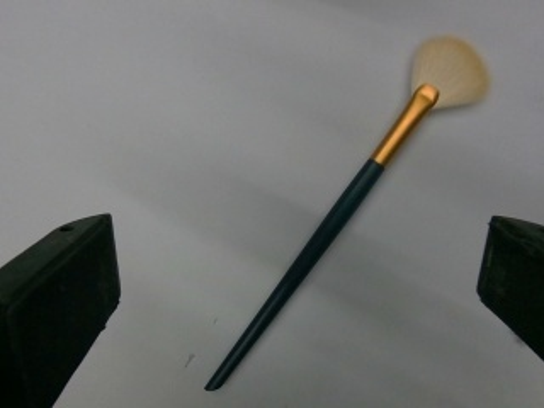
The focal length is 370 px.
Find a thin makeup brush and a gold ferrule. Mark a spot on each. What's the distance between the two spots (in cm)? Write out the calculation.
Thin makeup brush: at (449, 75), depth ~ 14.2 cm
Gold ferrule: at (424, 99), depth ~ 13.7 cm
Gap in the image plane ~ 1.6 cm
Depth gap = 14.2 - 13.7 = 0.5 cm
Distance = sqrt(gap in the image plane**2 + depth gap**2) = sqrt(1.6**2 + 0.5**2) = 1.7 cm
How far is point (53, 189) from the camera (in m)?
0.165
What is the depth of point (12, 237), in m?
0.166
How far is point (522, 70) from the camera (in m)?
0.139
